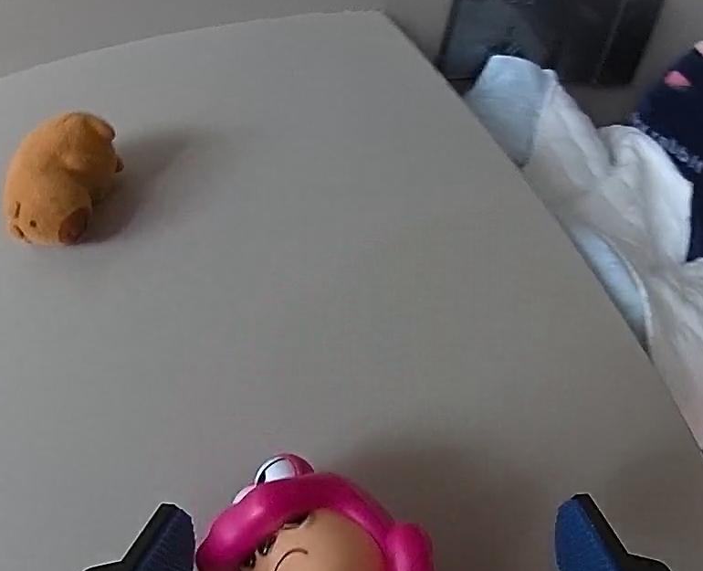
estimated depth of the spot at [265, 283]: 0.168 meters
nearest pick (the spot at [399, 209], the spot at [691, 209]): The spot at [399, 209]
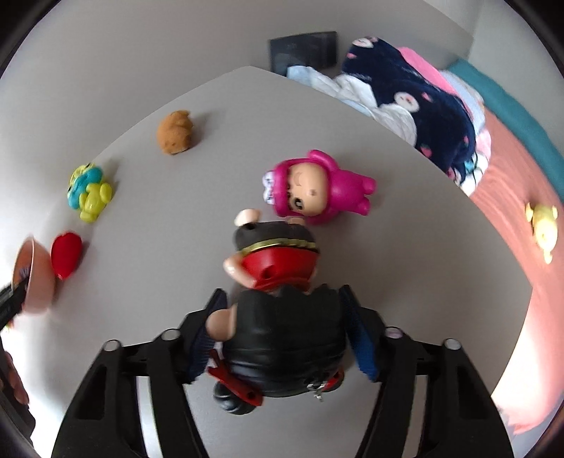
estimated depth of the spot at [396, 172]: 0.158 meters
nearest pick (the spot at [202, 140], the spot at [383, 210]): The spot at [383, 210]
